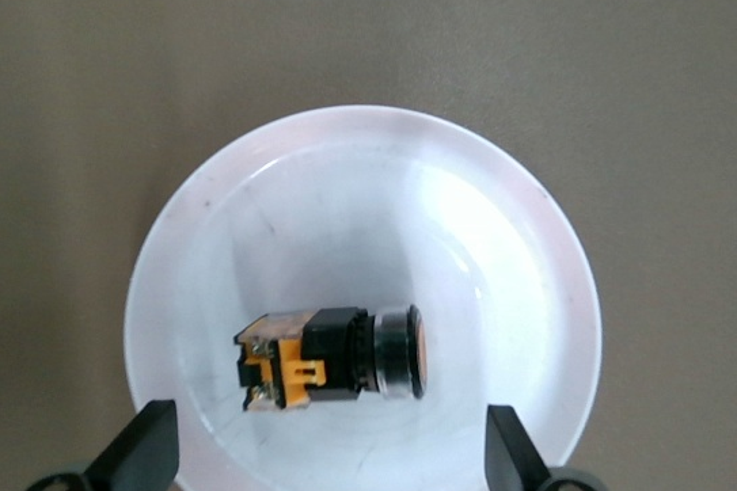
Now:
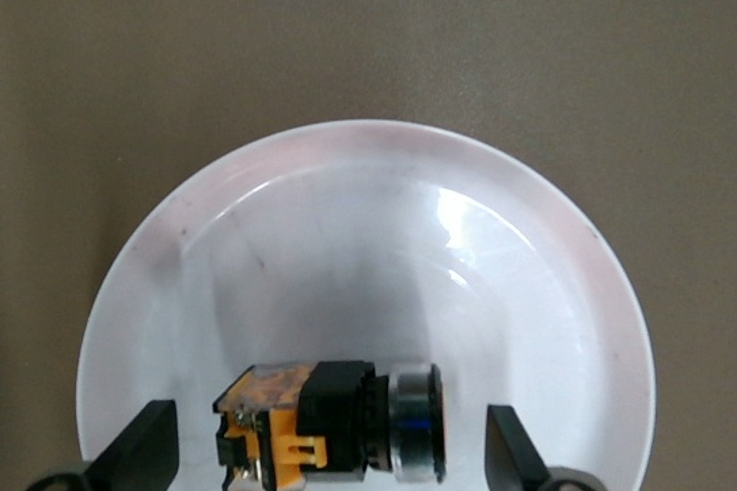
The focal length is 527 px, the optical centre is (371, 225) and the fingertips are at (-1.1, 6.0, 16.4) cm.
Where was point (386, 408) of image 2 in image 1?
[372, 340]
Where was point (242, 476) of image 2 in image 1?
[258, 397]
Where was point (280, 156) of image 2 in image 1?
[284, 138]
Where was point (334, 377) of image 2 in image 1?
[332, 317]
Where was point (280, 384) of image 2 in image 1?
[288, 324]
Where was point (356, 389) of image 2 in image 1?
[349, 325]
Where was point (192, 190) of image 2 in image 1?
[213, 168]
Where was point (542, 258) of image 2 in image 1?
[506, 219]
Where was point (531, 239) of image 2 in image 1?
[496, 204]
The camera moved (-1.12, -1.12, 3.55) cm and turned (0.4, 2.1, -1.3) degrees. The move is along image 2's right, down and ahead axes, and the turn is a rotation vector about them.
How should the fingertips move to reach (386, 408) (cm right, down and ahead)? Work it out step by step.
In image 1: (372, 340)
Lens distortion: small
Corrected for the turn = (372, 340) rotated by (-0.4, -2.1, 1.3) degrees = (350, 344)
Shift in y = 344 - 408 = -64 px
Pixels from centre = 344 - 225 = 119 px
Depth = (focal length · move down - pixels from centre · move ahead) / shift = (527 · (-1.12) - 119 · 3.55) / (-64) = (-590.24 - 422.45) / (-64) = -1012.69 / (-64) = 15.8 cm
Right of the camera = (x - centre x) · depth / focal length = (386 - 371) · 15.8 / 527 = 0.4 cm
Down from the camera = (y - centre y) · depth / focal length = (408 - 225) · 15.8 / 527 = 5.5 cm
Offset = (right, down, depth) - fingertips = (0.4, 5.5, 15.8) - (-1.1, 6.0, 16.4) = (1.5, -0.5, -0.6) cm
If I closed now, would that point be between the fingertips? yes
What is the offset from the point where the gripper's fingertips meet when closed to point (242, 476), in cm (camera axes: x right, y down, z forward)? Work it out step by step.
In image 1: (258, 397)
Lens distortion: small
Corrected for the turn = (258, 397) rotated by (-0.4, -2.1, 1.3) degrees = (233, 400)
Shift in y = 400 - 476 = -76 px
Pixels from centre = 400 - 225 = 175 px
Depth = (focal length · move down - pixels from centre · move ahead) / shift = (527 · (-1.12) - 175 · 3.55) / (-76) = (-590.24 - 621.25) / (-76) = -1211.49 / (-76) = 15.9 cm
Right of the camera = (x - centre x) · depth / focal length = (242 - 371) · 15.9 / 527 = -3.9 cm
Down from the camera = (y - centre y) · depth / focal length = (476 - 225) · 15.9 / 527 = 7.6 cm
Offset = (right, down, depth) - fingertips = (-3.9, 7.6, 15.9) - (-1.1, 6.0, 16.4) = (-2.8, 1.6, -0.5) cm
If I closed now, would that point be between the fingertips? maybe
